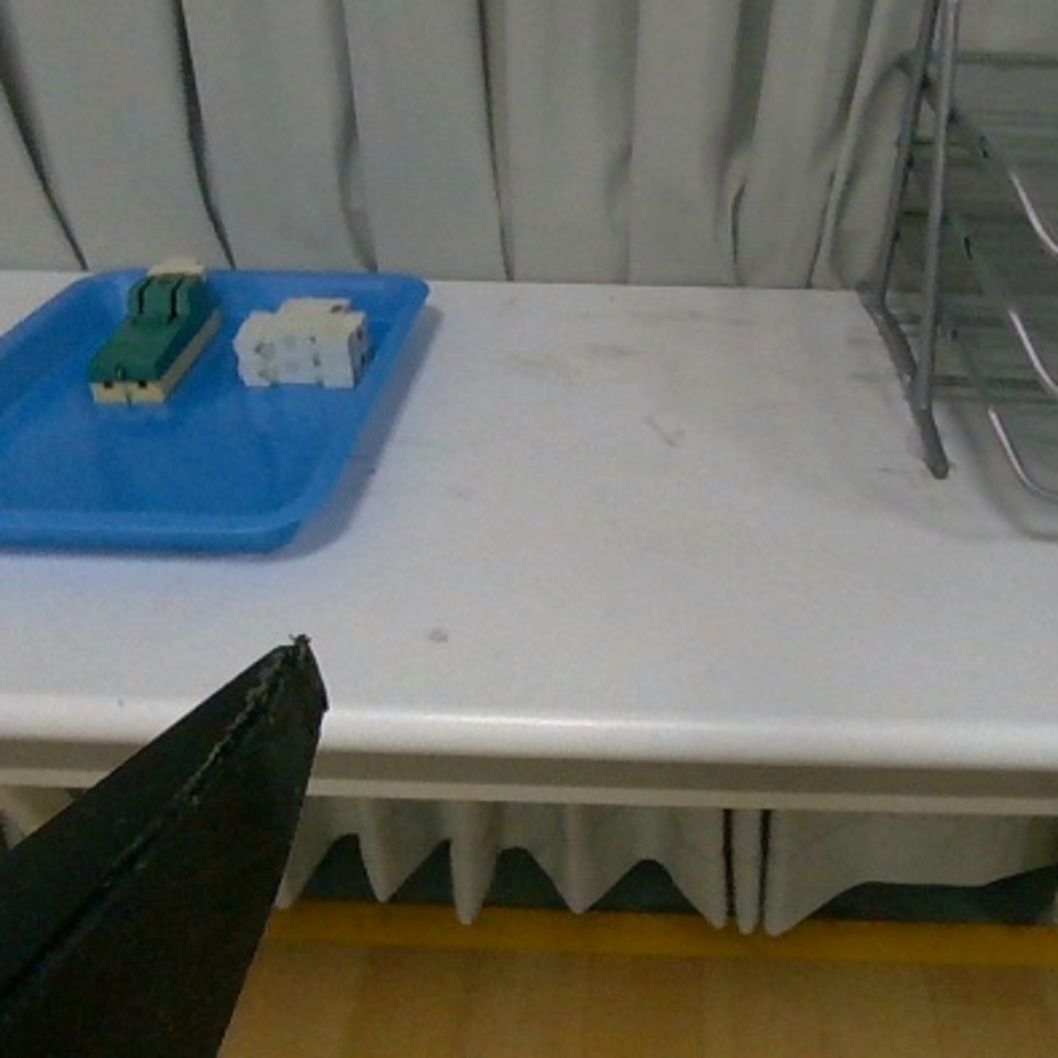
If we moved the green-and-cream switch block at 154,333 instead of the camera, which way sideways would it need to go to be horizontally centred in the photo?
Right
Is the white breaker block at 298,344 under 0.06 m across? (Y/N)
N
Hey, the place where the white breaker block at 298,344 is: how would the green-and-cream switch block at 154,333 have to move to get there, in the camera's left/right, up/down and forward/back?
Right 0.100 m, down 0.009 m and back 0.017 m
